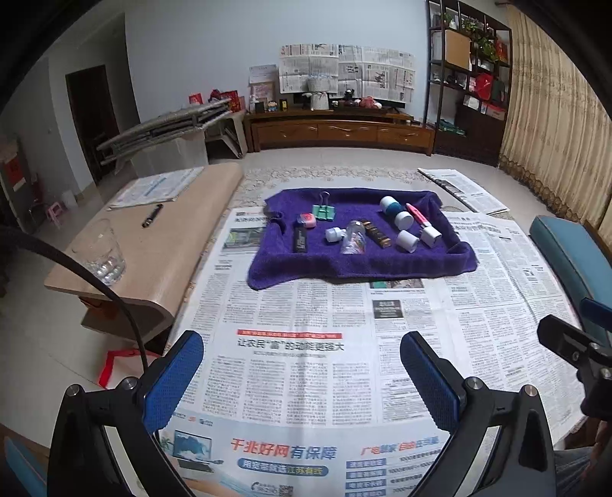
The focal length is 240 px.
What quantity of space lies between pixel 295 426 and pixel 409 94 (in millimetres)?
2574

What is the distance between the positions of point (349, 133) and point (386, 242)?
6.416 ft

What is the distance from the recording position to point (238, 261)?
1.276 feet

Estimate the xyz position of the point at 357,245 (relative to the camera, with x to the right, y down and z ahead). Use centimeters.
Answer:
(8.3, -3.1, 34.9)

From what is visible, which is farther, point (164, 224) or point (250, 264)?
point (164, 224)

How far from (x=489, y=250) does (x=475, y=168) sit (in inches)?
89.92

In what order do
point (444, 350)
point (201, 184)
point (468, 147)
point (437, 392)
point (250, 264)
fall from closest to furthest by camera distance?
1. point (437, 392)
2. point (444, 350)
3. point (250, 264)
4. point (201, 184)
5. point (468, 147)

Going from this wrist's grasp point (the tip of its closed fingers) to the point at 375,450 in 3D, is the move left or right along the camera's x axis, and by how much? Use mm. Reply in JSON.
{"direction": "right", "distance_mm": 77}

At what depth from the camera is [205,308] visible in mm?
322

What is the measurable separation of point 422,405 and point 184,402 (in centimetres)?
27.9

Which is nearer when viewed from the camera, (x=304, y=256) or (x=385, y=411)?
(x=385, y=411)

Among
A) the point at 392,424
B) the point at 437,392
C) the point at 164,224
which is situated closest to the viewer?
the point at 437,392

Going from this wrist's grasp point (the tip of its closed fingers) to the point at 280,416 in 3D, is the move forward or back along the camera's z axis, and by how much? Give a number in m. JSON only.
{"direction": "forward", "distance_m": 0.086}

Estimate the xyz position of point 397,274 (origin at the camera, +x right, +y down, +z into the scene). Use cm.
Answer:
(14.5, 1.3, 33.8)

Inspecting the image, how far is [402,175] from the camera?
618 mm

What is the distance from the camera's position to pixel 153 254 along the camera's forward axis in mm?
348

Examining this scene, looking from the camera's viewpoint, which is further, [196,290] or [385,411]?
[196,290]

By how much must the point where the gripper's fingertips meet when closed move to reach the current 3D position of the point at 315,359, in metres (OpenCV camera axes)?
(0.016, 0.076, 0.133)

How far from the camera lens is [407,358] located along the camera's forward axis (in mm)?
98

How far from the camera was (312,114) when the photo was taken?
1851mm

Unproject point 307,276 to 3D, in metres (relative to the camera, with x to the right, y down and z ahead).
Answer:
(0.008, 0.017, 0.354)

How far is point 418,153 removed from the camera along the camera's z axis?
1983 mm

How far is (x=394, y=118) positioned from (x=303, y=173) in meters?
1.863

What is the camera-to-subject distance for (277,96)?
1.905m

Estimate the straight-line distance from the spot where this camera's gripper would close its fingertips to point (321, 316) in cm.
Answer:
18.0

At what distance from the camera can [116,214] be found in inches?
18.46

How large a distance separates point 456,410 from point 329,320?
24.7cm
